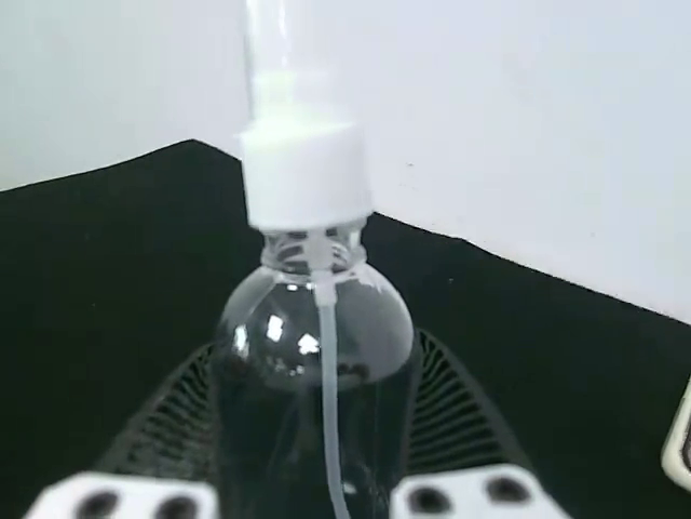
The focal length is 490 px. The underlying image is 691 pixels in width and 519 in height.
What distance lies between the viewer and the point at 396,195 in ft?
1.25

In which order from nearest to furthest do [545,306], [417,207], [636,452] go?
[636,452] → [545,306] → [417,207]

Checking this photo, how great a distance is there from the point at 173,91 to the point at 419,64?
25.5 centimetres

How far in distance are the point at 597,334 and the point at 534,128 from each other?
0.431 feet

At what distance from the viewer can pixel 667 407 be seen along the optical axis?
21.1 centimetres

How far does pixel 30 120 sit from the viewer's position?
2.221 ft

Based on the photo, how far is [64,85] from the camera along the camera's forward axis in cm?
58.5

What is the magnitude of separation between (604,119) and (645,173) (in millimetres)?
39

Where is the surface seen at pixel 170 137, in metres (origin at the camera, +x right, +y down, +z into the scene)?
(-0.172, -0.117, 0.500)

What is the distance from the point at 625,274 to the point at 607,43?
13.5cm

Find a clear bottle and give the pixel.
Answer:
[270, 357]

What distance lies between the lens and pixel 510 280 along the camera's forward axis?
287 mm

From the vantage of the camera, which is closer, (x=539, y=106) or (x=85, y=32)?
(x=539, y=106)

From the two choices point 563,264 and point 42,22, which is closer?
point 563,264

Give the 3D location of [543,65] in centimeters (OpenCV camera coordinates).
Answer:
(11.9, -10.9, 28.7)

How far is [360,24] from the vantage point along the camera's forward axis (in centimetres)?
33.8

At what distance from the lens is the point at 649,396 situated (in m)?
0.21

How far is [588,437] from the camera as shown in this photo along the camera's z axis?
0.19m
